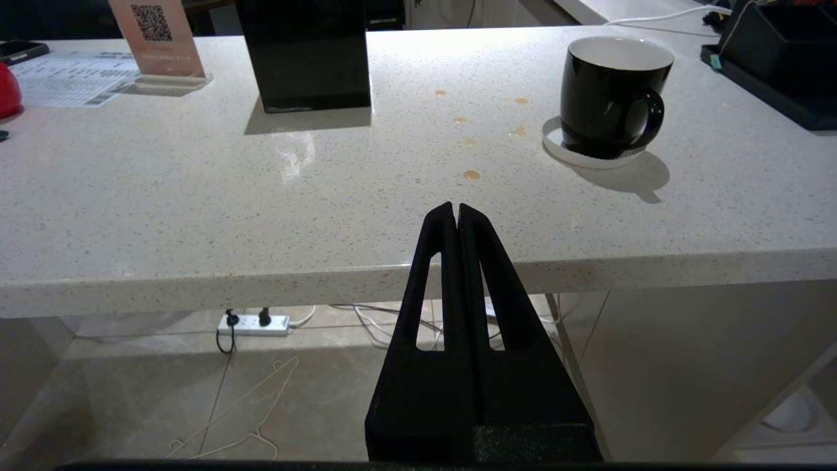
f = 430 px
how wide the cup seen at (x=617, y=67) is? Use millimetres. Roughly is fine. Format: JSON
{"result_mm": 91}
